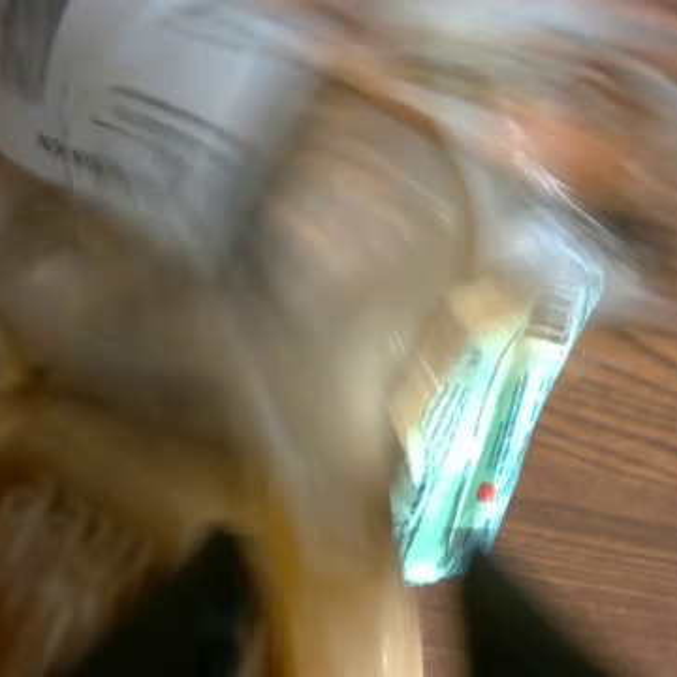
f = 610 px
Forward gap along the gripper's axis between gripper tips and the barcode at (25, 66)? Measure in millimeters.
Roughly 83 mm
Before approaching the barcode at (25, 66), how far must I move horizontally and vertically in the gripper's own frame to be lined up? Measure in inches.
Left by 2.9 in, up by 2.7 in
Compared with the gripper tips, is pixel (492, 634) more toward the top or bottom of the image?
Bottom
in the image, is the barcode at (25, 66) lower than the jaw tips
No
